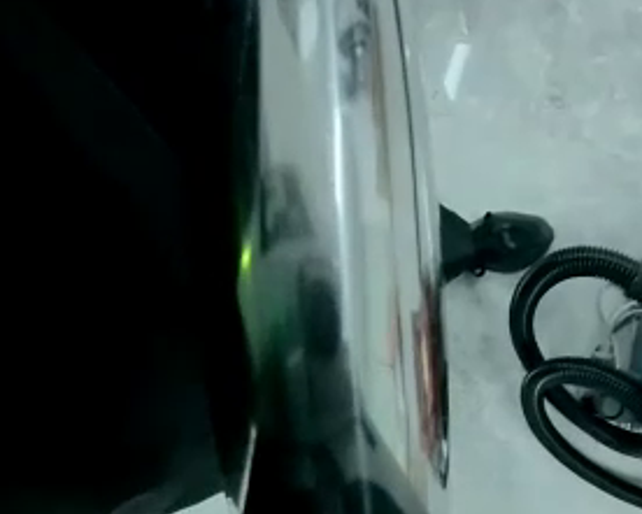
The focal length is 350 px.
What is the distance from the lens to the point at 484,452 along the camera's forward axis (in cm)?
56.1

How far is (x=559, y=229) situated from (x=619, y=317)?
192mm

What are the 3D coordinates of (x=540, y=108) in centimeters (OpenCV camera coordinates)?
(41.8, -31.9, 63.9)

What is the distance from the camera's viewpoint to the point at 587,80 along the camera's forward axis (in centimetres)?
60.0

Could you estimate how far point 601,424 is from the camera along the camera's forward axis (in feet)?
1.35

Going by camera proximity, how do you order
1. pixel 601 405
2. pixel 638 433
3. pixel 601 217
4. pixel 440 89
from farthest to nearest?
pixel 440 89, pixel 601 217, pixel 601 405, pixel 638 433

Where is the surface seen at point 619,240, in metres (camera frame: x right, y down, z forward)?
(0.520, -0.063, 0.518)

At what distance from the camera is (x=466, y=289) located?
0.65m

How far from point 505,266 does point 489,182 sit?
0.18 meters

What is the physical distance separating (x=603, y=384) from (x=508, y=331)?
10.13 inches

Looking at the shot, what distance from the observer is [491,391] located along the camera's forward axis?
0.58 metres

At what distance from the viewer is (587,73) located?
60.2 cm

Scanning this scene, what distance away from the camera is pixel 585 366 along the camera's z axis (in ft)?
1.19

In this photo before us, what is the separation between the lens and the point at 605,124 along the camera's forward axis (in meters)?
0.57

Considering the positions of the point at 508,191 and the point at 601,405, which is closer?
the point at 601,405

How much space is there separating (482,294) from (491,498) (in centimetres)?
41.4

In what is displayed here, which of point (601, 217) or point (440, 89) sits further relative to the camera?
point (440, 89)
